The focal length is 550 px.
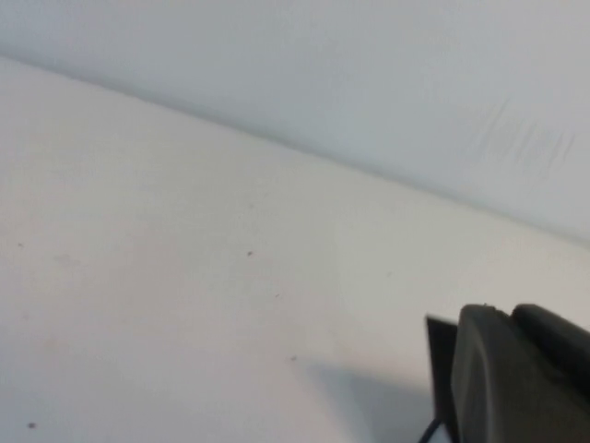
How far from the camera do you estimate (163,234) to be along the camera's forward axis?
17.64 inches

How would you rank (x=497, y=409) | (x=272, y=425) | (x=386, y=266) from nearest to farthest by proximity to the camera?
(x=497, y=409) → (x=272, y=425) → (x=386, y=266)

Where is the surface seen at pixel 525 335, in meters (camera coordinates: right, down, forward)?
(0.040, 0.018, 0.096)

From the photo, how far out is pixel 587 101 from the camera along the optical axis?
1.853 feet

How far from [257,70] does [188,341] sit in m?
0.36

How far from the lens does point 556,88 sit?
0.56 meters

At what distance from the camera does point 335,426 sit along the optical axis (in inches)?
12.70

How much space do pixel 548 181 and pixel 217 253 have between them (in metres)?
0.39

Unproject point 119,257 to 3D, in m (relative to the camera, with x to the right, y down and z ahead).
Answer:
(-0.125, 0.020, 0.407)

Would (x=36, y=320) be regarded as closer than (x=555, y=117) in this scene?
Yes

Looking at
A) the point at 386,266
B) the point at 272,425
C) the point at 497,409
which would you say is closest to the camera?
the point at 497,409

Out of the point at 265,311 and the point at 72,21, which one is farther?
the point at 72,21

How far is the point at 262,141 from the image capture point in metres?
0.68

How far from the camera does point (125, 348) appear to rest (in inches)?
12.98

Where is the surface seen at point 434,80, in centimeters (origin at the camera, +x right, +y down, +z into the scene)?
(14.9, -15.4, 58.3)

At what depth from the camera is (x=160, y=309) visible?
36.8 centimetres

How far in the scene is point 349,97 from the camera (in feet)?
2.00

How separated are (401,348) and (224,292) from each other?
0.14m

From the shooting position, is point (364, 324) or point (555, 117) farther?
point (555, 117)

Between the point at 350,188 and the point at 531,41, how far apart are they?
231 millimetres

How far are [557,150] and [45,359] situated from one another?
1.741 ft

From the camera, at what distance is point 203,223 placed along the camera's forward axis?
0.48 m

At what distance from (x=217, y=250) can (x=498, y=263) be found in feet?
0.96
